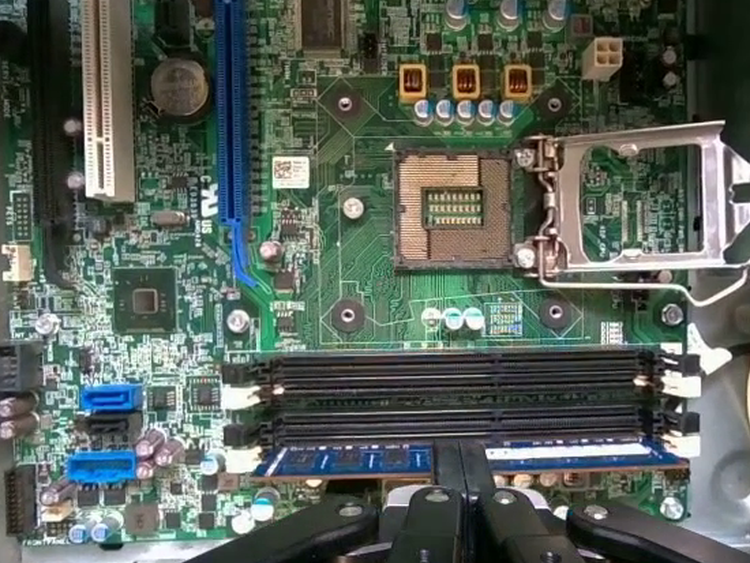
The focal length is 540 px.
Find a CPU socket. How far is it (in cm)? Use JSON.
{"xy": [454, 207], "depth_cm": 19.4}
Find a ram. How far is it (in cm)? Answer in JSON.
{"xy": [340, 460], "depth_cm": 17.9}
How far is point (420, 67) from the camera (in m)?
0.185
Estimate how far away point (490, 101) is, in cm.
19.0
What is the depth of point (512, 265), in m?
0.194
